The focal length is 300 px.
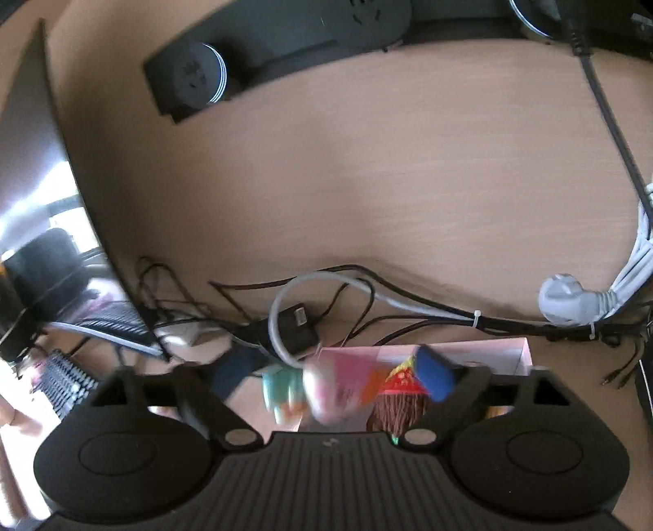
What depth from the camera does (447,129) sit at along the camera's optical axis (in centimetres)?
20.8

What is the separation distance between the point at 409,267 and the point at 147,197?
1.171ft

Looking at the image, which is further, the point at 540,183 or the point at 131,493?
the point at 540,183

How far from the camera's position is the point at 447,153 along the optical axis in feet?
0.726

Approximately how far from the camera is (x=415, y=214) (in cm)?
26.9

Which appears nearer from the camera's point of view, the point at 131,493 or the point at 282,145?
the point at 131,493

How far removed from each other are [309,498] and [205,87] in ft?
0.927

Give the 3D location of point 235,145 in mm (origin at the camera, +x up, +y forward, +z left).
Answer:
(133, 281, 87)

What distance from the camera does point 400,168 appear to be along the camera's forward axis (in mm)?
245

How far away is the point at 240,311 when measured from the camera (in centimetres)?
45.3

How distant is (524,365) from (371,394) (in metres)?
0.145

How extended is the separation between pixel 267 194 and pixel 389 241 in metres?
0.134

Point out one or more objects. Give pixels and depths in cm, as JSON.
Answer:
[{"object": "grey plug", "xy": [567, 302], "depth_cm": 15.5}, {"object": "pink box", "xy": [510, 355], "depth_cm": 23.4}, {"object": "black power strip", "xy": [265, 53], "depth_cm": 19.5}]

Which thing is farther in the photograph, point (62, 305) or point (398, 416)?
point (62, 305)

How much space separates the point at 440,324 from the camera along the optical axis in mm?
336

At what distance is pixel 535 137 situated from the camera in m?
0.179

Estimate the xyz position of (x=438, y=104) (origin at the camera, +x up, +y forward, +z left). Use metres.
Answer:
(0.134, 0.197, -0.090)

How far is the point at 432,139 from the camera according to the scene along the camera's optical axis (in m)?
0.218
